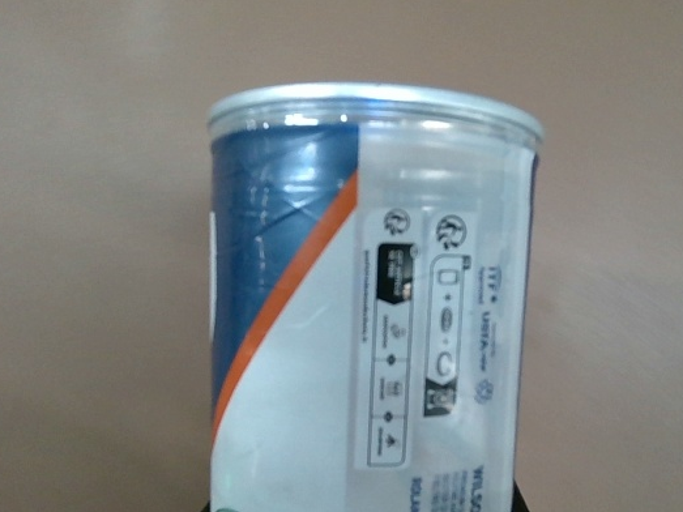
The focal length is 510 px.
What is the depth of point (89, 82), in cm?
29.5
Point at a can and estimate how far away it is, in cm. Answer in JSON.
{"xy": [371, 213], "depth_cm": 8.9}
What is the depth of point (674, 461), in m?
0.267
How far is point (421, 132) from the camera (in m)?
0.090
